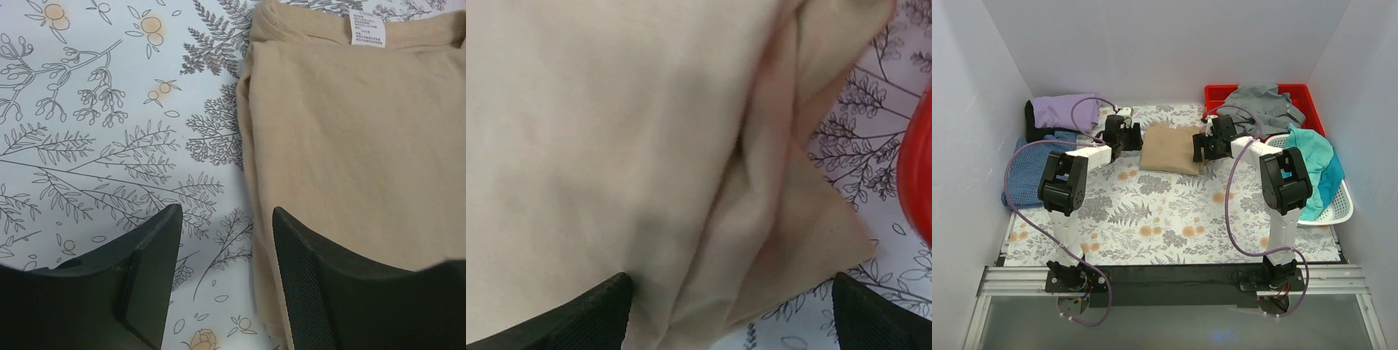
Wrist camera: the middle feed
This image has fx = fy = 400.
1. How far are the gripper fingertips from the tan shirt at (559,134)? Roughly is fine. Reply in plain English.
roughly 8 centimeters
